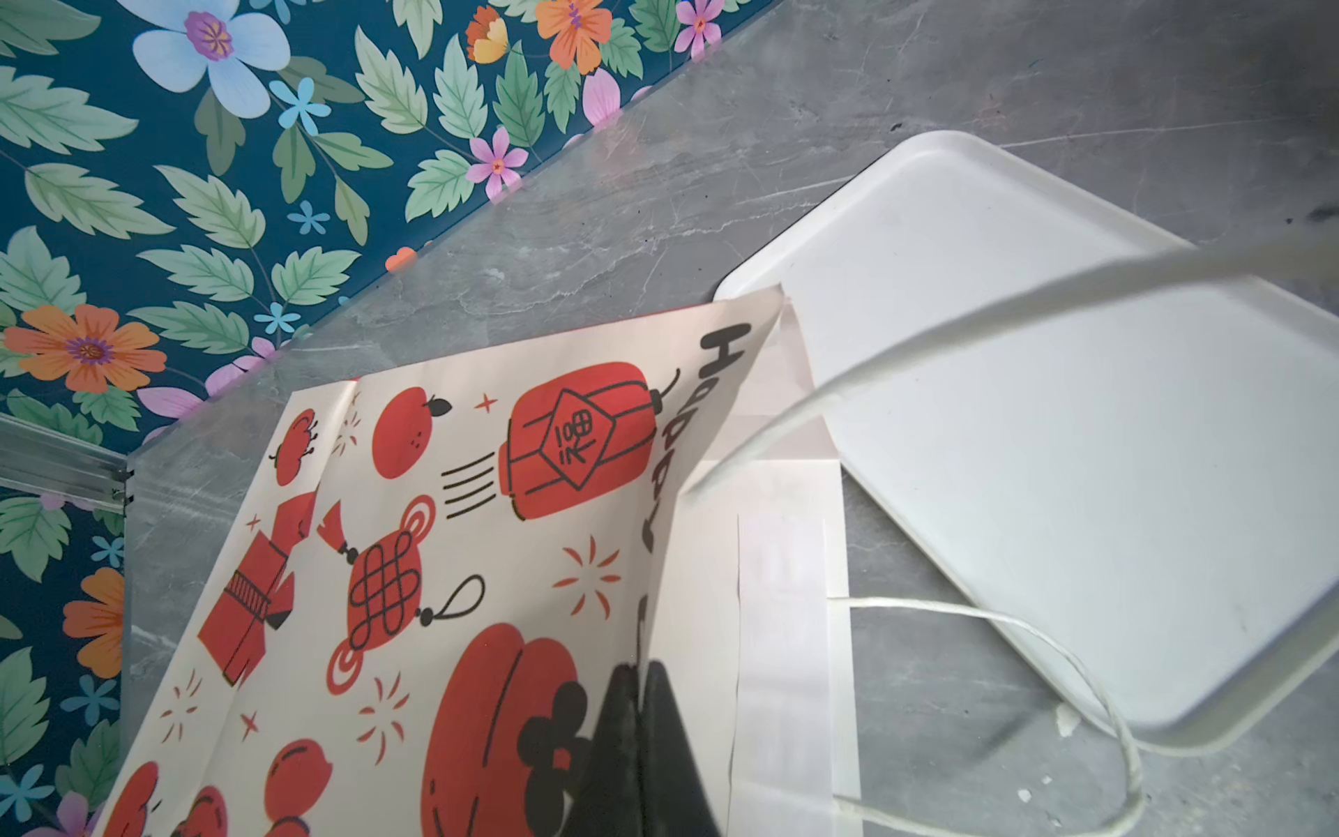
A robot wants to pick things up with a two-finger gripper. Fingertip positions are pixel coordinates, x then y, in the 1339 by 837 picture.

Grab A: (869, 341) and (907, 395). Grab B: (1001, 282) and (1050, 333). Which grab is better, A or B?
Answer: A

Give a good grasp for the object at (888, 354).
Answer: [[895, 324], [936, 388]]

